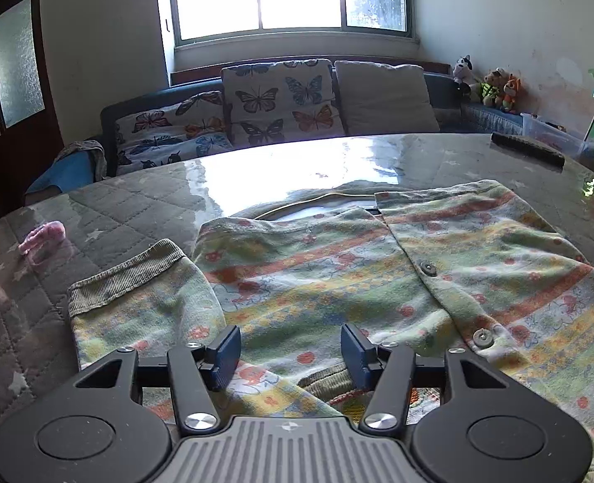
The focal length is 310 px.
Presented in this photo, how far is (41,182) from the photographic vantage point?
946 millimetres

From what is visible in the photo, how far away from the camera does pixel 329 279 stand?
21.0 cm

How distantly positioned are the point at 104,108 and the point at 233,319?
1.841m

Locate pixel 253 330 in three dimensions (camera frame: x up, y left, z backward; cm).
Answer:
(-5.2, 2.6, -17.6)

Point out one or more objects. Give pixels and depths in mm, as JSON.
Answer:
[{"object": "table", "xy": [122, 214], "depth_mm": 314}, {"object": "pink scrap", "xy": [41, 236], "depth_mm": 254}, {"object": "black remote-like bar", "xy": [528, 148], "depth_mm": 459}]

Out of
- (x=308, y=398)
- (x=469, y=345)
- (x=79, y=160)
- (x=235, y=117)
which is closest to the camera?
(x=308, y=398)

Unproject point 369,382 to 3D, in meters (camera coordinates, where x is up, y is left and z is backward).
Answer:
(-0.045, -0.023, -0.089)

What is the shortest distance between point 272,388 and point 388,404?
0.228ft

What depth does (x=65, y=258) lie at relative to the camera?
249 millimetres

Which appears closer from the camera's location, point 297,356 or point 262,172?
point 297,356

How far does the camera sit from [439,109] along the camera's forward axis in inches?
70.14

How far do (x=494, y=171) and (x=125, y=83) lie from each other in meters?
1.900

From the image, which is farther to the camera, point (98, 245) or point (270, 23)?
point (270, 23)

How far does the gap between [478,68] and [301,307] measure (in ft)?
7.959

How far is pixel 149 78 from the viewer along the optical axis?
59.18 inches

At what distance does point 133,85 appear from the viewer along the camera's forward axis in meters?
1.488

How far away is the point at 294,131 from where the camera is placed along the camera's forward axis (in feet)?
5.157

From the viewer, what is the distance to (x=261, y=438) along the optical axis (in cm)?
5.3
